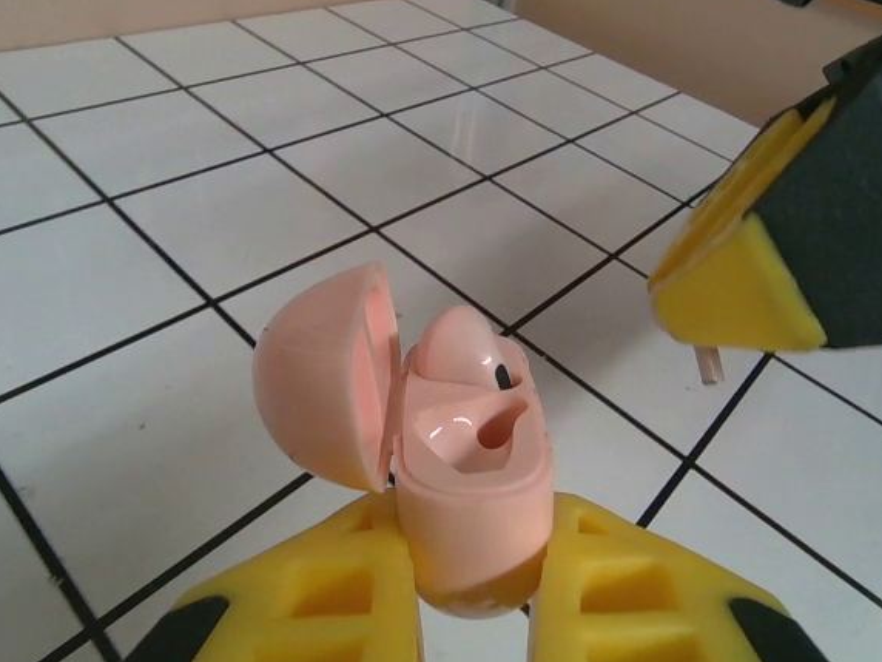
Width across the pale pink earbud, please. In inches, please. A gripper closing on the pale pink earbud needs an opening of about 0.5 inches.
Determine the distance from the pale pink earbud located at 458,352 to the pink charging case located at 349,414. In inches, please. The distance separating the pale pink earbud located at 458,352 and the pink charging case located at 349,414 is roughly 1.0 inches.
